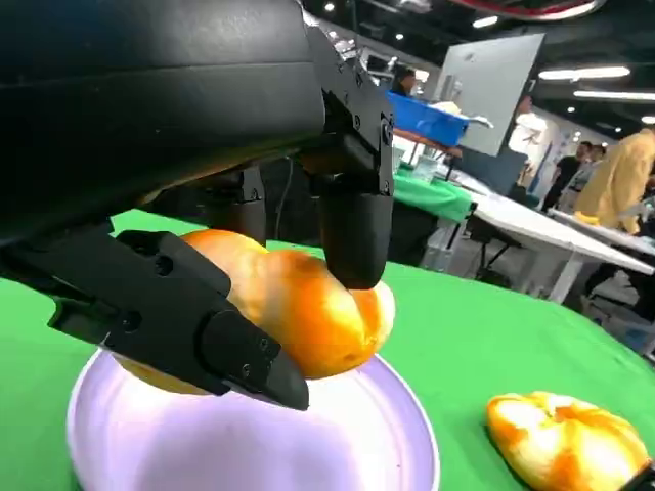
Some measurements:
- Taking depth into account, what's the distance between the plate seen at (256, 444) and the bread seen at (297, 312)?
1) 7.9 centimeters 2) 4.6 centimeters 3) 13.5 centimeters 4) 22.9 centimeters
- 3) 13.5 centimeters
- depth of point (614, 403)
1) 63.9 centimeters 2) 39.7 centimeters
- 2) 39.7 centimeters
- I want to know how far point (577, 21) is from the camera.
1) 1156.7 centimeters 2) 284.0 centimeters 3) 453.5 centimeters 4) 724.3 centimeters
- 3) 453.5 centimeters
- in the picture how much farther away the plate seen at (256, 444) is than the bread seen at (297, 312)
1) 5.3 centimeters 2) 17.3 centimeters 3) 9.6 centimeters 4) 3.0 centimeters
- 3) 9.6 centimeters
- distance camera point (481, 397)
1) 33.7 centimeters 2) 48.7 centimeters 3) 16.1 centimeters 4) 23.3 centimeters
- 1) 33.7 centimeters
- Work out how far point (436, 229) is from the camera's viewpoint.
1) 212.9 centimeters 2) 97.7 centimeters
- 2) 97.7 centimeters
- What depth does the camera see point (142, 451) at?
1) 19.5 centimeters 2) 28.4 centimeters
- 1) 19.5 centimeters
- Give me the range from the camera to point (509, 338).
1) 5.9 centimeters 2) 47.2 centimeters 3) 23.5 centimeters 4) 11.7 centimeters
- 2) 47.2 centimeters
